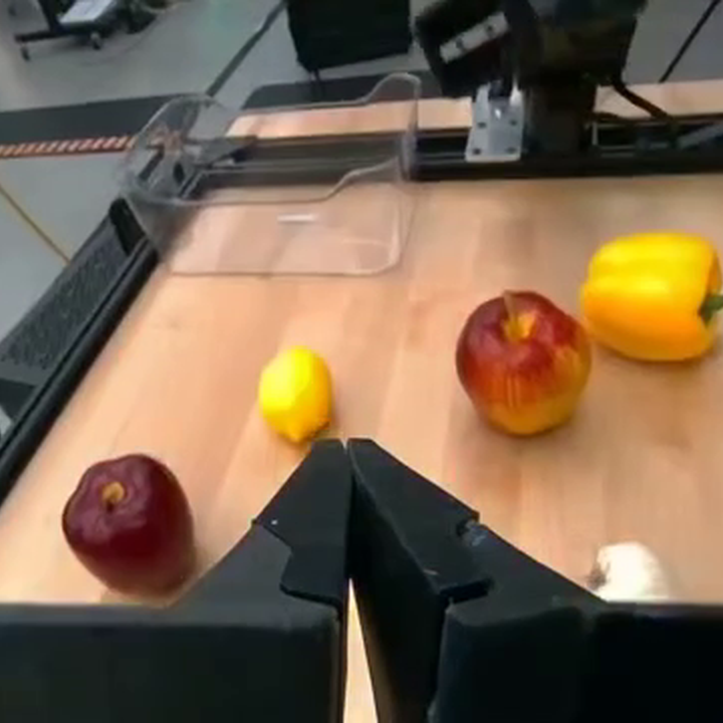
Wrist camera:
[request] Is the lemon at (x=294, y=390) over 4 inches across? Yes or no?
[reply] No
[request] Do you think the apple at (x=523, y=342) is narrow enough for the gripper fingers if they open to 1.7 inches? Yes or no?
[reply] No
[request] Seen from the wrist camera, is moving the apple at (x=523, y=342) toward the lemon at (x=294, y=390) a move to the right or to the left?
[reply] Left
